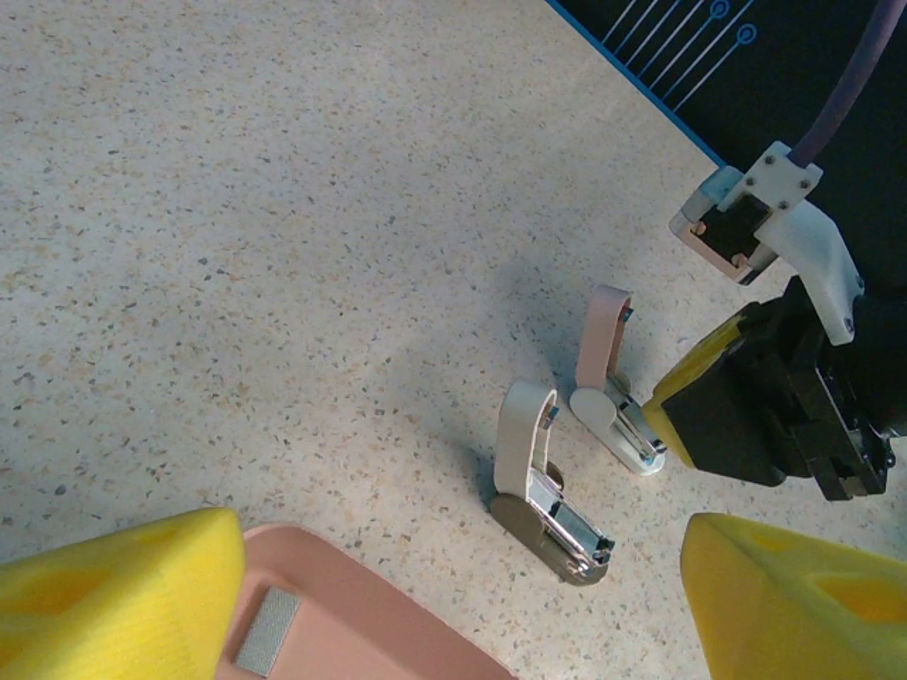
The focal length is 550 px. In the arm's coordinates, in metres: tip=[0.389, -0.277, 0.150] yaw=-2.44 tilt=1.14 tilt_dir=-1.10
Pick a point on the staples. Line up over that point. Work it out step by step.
Staples: at (267, 629)
Going straight down, the gripper lands at: (290, 632)
Error right in the picture ≈ -0.009 m
Error up in the picture ≈ 0.001 m
Picture right, in the arm's axes = (cos(yaw), sin(yaw)) = (cos(-2.44), sin(-2.44)) = (-0.764, -0.645)
Picture up, in the arm's axes = (-sin(yaw), cos(yaw)) = (0.645, -0.764)
Move = error right * picture right + error up * picture up = -0.009 * (-0.764, -0.645) + 0.001 * (0.645, -0.764) = (0.008, 0.005) m
Target = tip + move = (0.389, -0.277) + (0.008, 0.005) = (0.397, -0.272) m
Distance to move = sqrt(0.008^2 + 0.005^2) = 0.009 m
Lined up already (within 0.02 m)? 0.009 < 0.02, so yes
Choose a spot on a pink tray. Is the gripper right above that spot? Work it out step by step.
Pink tray: at (356, 624)
Going straight down, the gripper lands at: (290, 632)
Error right in the picture ≈ 0.022 m
Error up in the picture ≈ 0.005 m
Picture right, in the arm's axes = (cos(yaw), sin(yaw)) = (cos(-2.44), sin(-2.44)) = (-0.764, -0.645)
Picture up, in the arm's axes = (-sin(yaw), cos(yaw)) = (0.645, -0.764)
Move = error right * picture right + error up * picture up = 0.022 * (-0.764, -0.645) + 0.005 * (0.645, -0.764) = (-0.014, -0.018) m
Target = tip + move = (0.389, -0.277) + (-0.014, -0.018) = (0.375, -0.295) m
Distance to move = sqrt((-0.014)^2 + (-0.018)^2) = 0.023 m
Lined up (within 0.02 m)? 0.023 >= 0.02, so no
